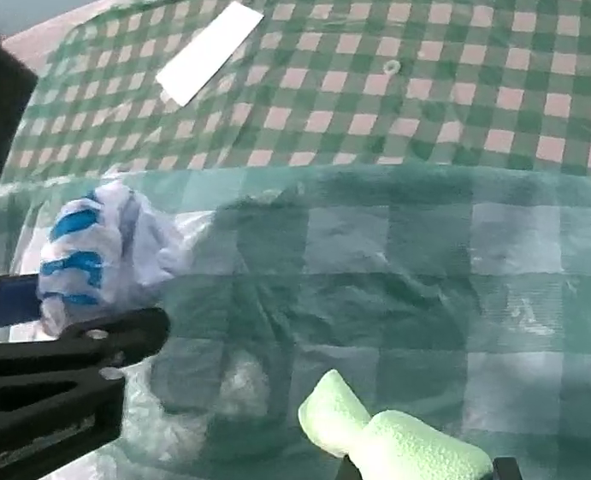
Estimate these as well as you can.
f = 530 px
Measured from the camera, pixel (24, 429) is 4 inches away.
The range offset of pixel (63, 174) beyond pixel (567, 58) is 12 inches.
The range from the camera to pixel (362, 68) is 27 inches.
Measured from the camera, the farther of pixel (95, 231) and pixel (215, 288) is pixel (215, 288).
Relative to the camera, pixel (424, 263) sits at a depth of 8 inches.
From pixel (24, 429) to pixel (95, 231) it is 3 inches.
